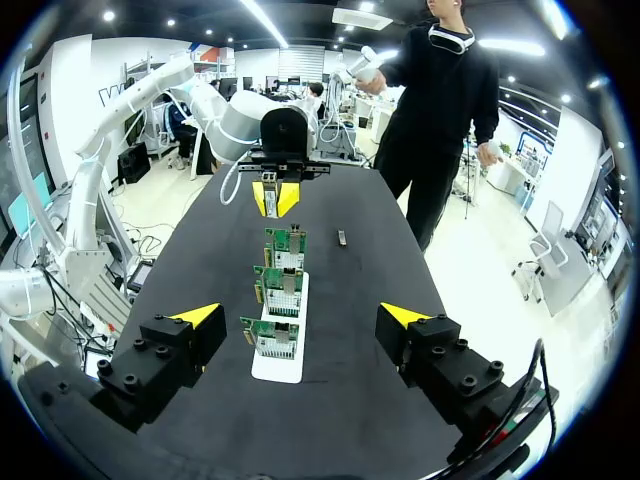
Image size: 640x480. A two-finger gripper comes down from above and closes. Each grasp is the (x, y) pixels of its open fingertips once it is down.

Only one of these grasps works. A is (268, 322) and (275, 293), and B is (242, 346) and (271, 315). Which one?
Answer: B

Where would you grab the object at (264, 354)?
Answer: [[237, 328], [307, 335]]

